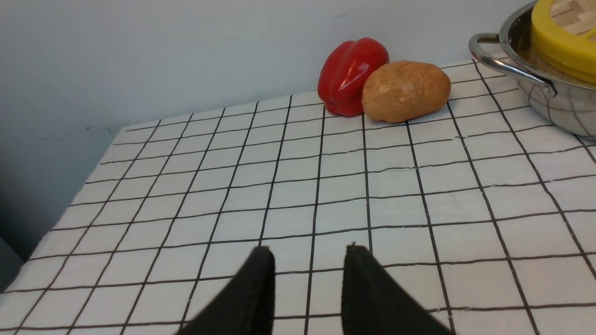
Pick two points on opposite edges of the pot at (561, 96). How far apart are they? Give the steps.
Actual size ≈ 12.9 cm
Edge pixels: (502, 26), (581, 135)
Size in pixels = √((581 - 502)² + (135 - 26)²) = 135 px
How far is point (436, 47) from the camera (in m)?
0.537
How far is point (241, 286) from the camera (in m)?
0.091
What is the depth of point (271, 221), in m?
0.375
